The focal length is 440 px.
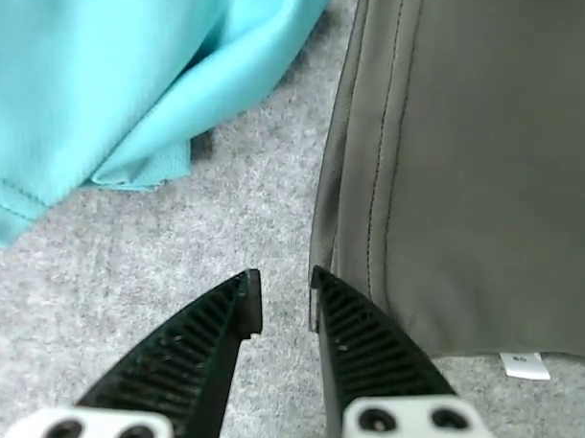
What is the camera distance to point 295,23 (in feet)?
0.382

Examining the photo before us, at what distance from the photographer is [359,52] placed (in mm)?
152

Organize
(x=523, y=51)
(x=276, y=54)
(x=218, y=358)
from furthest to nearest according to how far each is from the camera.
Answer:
(x=523, y=51) > (x=276, y=54) > (x=218, y=358)

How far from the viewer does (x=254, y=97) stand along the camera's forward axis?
13.1cm

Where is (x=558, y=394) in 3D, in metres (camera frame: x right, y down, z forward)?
(0.115, 0.076, 0.195)

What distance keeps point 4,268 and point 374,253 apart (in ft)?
0.477

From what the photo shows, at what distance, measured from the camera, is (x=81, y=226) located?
0.166 m

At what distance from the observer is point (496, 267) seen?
16.4 cm

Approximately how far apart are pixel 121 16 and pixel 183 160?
0.051 metres

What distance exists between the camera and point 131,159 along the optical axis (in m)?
0.125

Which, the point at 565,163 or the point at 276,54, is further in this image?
the point at 565,163

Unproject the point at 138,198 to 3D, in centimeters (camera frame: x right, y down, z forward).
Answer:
(-5.8, -0.8, 16.3)

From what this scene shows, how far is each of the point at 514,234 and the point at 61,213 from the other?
17.1cm

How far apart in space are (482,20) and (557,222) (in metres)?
0.078

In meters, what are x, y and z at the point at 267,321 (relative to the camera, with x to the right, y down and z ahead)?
(-0.010, 0.042, 0.179)

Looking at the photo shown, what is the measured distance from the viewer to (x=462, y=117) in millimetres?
159

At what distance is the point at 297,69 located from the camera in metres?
0.153

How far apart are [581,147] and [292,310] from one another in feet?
0.406

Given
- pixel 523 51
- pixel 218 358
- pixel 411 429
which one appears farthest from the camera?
pixel 523 51

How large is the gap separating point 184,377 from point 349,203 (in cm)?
8.8

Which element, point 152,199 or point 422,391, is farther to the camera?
point 152,199

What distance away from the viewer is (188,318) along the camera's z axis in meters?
0.104

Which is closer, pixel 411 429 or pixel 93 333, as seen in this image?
pixel 411 429
